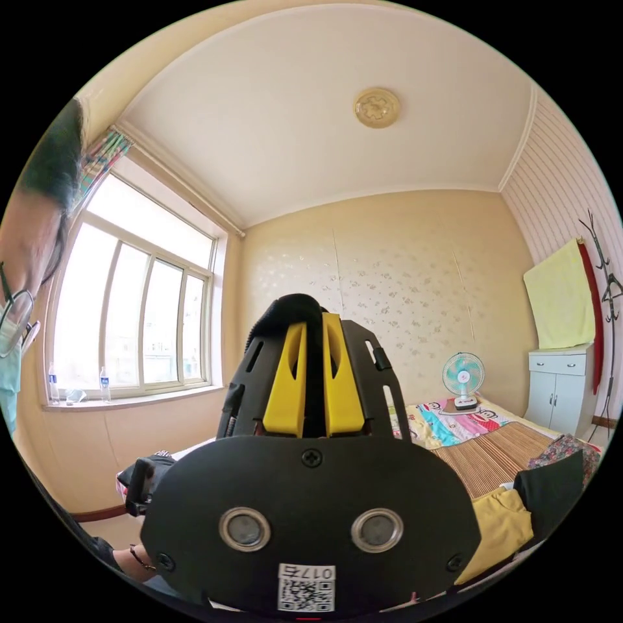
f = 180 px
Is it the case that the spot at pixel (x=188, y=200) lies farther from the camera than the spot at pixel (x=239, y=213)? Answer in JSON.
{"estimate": false}
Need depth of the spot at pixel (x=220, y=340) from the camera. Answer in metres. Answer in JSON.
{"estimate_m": 2.23}
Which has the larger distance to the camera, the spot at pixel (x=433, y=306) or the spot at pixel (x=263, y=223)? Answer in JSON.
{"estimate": "spot at pixel (x=263, y=223)"}
